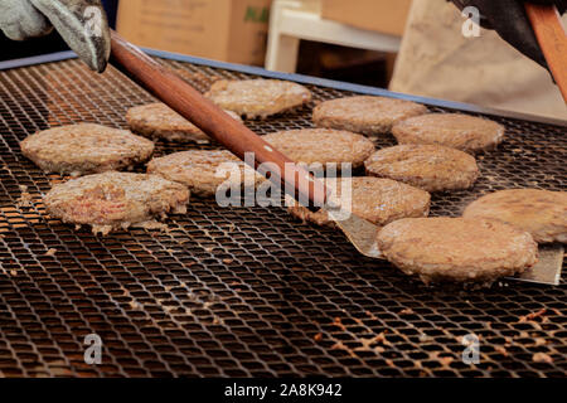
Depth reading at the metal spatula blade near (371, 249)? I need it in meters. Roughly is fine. about 0.76 meters
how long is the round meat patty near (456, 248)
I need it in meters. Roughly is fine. about 0.10 meters
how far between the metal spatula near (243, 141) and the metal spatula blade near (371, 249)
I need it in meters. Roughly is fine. about 0.11 meters
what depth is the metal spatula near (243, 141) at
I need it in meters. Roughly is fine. about 0.74 meters
